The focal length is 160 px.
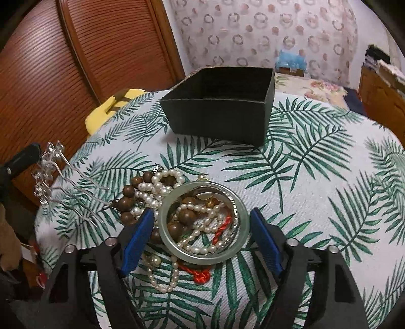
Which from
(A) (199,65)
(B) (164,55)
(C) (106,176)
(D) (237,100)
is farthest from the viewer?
(A) (199,65)

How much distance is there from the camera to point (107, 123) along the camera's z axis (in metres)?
0.34

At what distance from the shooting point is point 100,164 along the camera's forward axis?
22.8 centimetres

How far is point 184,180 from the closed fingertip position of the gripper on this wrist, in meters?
0.04

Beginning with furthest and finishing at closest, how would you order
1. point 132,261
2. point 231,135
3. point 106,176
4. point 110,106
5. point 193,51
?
point 193,51 → point 110,106 → point 106,176 → point 231,135 → point 132,261

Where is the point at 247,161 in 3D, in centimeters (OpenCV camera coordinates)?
(4.8, -0.9, 15.9)

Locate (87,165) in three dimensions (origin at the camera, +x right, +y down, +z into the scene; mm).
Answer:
(-218, -11, 243)

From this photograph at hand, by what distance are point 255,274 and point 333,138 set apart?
0.610 ft

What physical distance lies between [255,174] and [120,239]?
0.420ft

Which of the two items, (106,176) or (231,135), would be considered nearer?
(231,135)

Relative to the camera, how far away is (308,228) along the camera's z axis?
10.0 centimetres

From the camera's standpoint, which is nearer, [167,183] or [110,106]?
[167,183]

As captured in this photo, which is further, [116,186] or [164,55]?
[164,55]

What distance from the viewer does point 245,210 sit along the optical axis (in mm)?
115

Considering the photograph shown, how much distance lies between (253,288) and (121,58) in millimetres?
1155

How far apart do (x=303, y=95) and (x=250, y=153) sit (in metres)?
0.94

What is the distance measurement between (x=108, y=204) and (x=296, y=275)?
20.0 centimetres

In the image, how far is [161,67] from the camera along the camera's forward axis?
1.03 meters

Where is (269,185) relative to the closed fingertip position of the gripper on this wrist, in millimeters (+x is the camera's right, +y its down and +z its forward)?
(63, -23, 7)

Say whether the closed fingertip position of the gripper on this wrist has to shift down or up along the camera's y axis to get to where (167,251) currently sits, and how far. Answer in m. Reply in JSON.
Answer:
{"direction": "down", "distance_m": 0.033}

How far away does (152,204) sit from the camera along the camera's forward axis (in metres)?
0.13

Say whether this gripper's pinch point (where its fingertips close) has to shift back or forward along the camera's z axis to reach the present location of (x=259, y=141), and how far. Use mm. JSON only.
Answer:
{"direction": "forward", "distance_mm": 32}

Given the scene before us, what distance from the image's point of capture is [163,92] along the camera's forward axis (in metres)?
0.35

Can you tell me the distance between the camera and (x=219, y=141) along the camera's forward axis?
0.19 metres

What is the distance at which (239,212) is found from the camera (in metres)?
0.11

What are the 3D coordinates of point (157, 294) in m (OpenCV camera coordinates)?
(-0.036, 0.102, 0.095)

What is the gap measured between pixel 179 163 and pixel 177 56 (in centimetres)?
225.9
